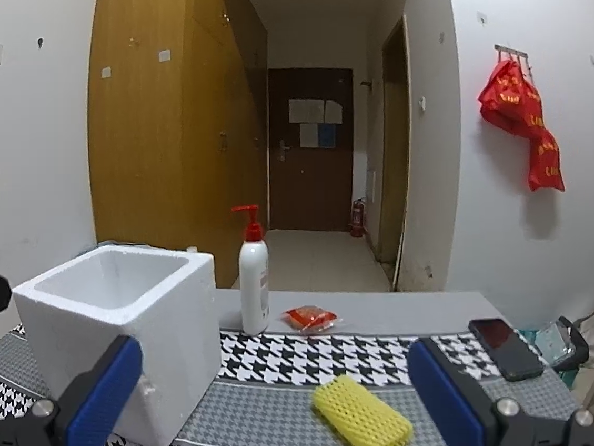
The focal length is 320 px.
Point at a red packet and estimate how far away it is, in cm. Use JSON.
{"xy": [309, 318], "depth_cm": 49.9}
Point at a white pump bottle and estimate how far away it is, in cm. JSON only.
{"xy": [253, 280], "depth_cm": 46.6}
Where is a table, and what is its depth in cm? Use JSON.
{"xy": [405, 309], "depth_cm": 55.5}
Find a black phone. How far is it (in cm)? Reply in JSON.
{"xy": [505, 347], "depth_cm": 38.4}
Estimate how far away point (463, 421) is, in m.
0.07
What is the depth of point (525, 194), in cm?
115.6
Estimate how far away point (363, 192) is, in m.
3.81
